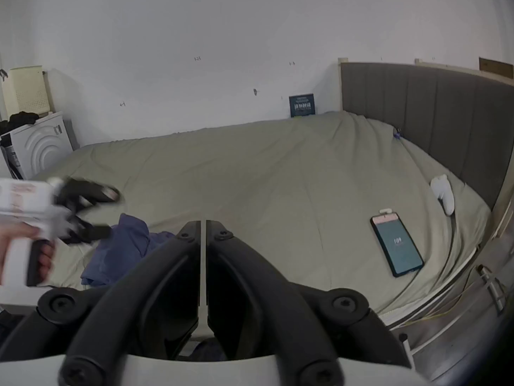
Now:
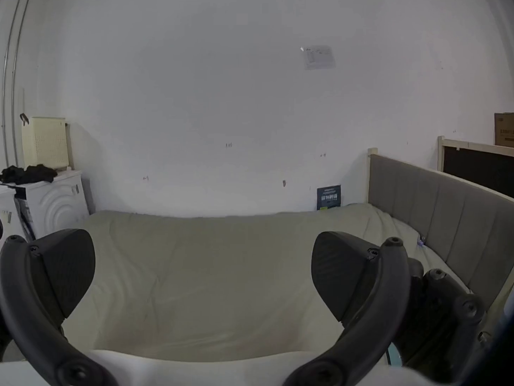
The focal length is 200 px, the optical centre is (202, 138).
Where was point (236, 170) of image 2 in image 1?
[206, 83]
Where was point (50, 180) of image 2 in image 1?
[32, 123]
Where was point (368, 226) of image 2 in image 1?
[340, 125]
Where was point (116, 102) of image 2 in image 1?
[88, 38]
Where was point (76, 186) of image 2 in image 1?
[59, 127]
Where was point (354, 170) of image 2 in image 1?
[326, 80]
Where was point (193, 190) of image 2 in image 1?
[167, 108]
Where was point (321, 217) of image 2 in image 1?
[294, 121]
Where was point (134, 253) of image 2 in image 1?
[112, 165]
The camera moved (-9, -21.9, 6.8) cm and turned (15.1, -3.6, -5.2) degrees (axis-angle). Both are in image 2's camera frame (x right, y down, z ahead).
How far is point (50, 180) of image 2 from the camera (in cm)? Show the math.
In image 1: (32, 123)
Lens distortion: too large to triangulate
Depth ≈ 115.2 cm
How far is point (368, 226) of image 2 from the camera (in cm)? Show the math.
In image 1: (340, 125)
Lens distortion: too large to triangulate
Depth ≈ 70.2 cm
